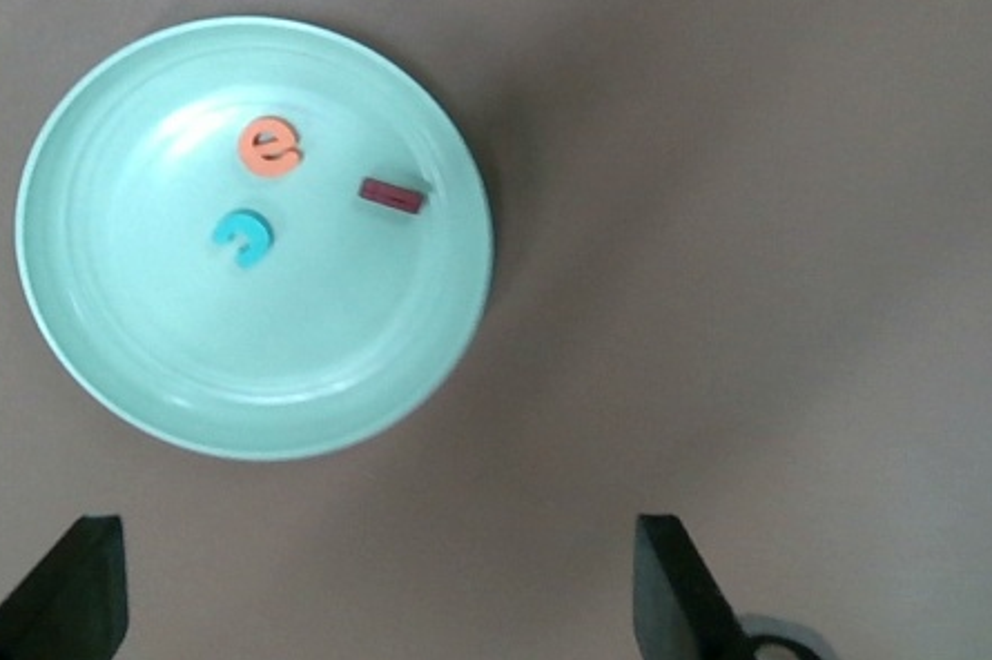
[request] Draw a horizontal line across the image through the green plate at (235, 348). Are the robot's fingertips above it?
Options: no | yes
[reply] no
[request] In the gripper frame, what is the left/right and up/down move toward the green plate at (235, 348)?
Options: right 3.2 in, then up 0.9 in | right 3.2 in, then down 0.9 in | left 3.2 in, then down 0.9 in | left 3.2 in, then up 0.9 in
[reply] left 3.2 in, then down 0.9 in
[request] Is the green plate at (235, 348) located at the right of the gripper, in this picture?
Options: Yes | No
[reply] No
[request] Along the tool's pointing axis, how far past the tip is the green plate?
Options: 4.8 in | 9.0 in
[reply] 9.0 in
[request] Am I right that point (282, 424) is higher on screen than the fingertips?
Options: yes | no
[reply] yes
